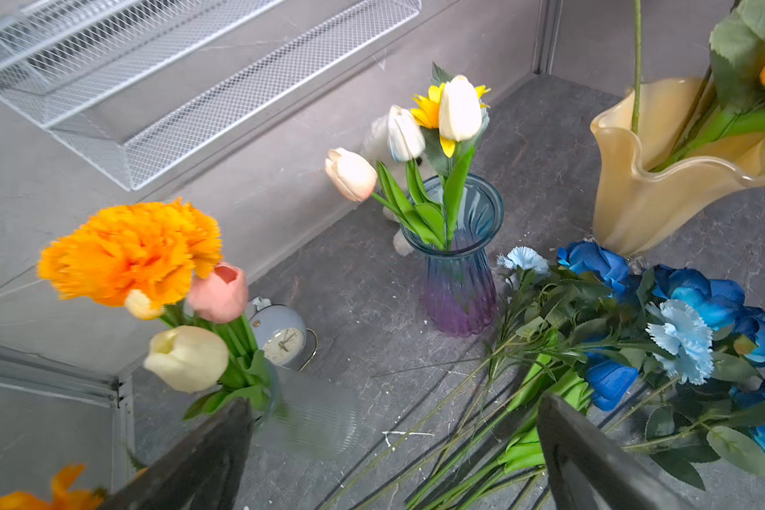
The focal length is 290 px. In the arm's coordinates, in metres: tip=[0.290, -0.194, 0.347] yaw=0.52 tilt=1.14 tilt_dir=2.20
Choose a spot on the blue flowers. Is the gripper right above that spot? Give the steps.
Blue flowers: at (682, 334)
Where the gripper would land: (457, 470)
Offset right in the image ≈ 0.232 m
Offset up in the image ≈ 0.093 m
Image right, in the arm's axes = (cos(yaw), sin(yaw)) = (cos(0.52), sin(0.52)) = (0.868, 0.497)
Image up, in the arm's axes = (-sin(yaw), cos(yaw)) = (-0.497, 0.868)
Move = offset right × image right + offset up × image up = 0.232 × (0.868, 0.497) + 0.093 × (-0.497, 0.868) = (0.155, 0.196) m
Target = tip + move = (0.290, -0.194) + (0.155, 0.196) = (0.445, 0.002) m
Distance to move = √(0.155² + 0.196²) = 0.250 m
Lined up (within 0.02 m)? 0.250 ≥ 0.02, so no
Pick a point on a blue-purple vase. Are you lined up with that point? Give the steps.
Blue-purple vase: at (459, 272)
Where the gripper would land: (457, 470)
Offset right in the image ≈ 0.033 m
Offset up in the image ≈ 0.162 m
Image right, in the arm's axes = (cos(yaw), sin(yaw)) = (cos(0.52), sin(0.52)) = (0.868, 0.497)
Image up, in the arm's axes = (-sin(yaw), cos(yaw)) = (-0.497, 0.868)
Move = offset right × image right + offset up × image up = 0.033 × (0.868, 0.497) + 0.162 × (-0.497, 0.868) = (-0.052, 0.157) m
Target = tip + move = (0.290, -0.194) + (-0.052, 0.157) = (0.238, -0.037) m
Distance to move = √((-0.052)² + 0.157²) = 0.165 m
Lined up (within 0.02 m)? 0.165 ≥ 0.02, so no
